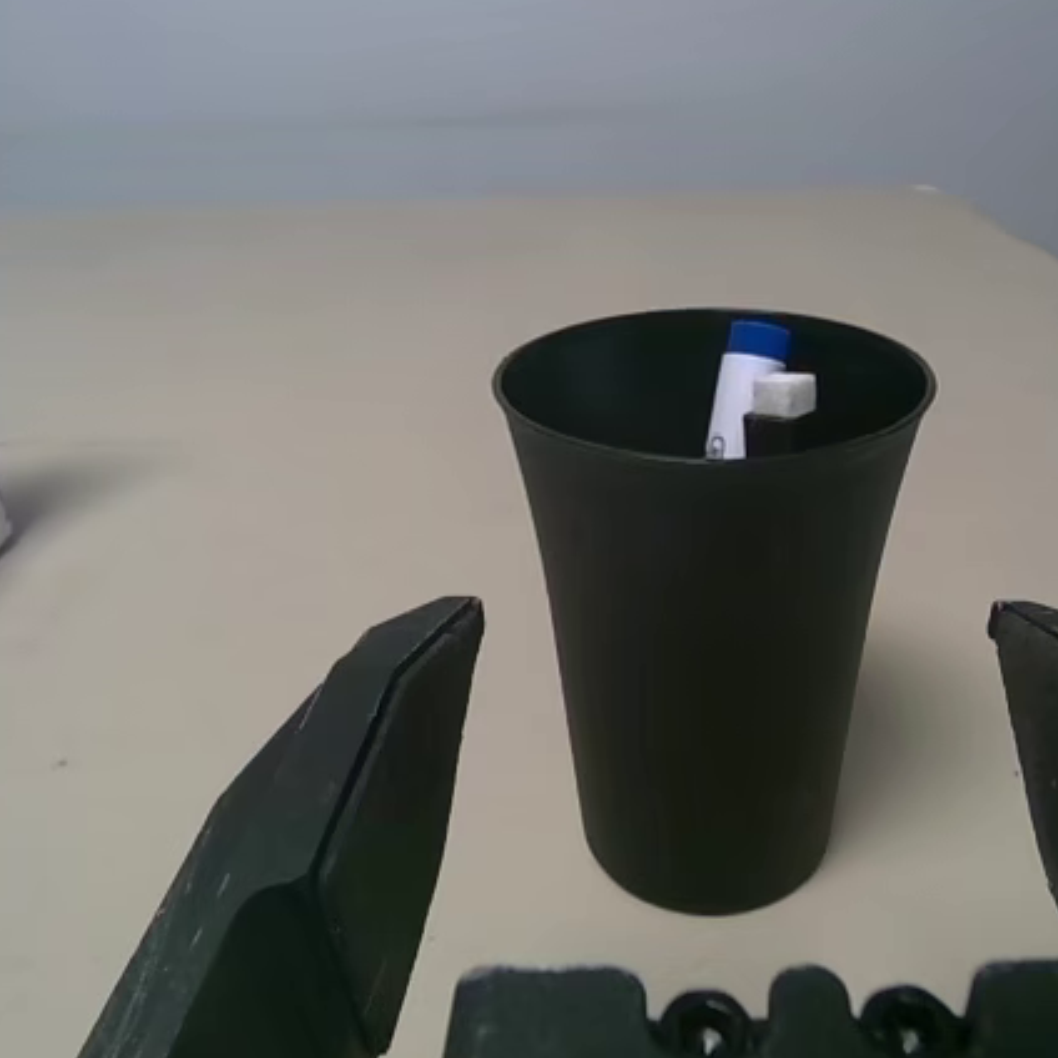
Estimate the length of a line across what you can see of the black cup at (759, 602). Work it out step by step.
Actual span ≈ 13.3 cm
Edge pixels: (699, 309), (814, 871)
Span in pixels = √((814 - 699)² + (871 - 309)²) = 574 px
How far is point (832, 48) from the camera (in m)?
1.283
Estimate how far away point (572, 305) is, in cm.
65.7
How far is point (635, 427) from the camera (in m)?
0.228
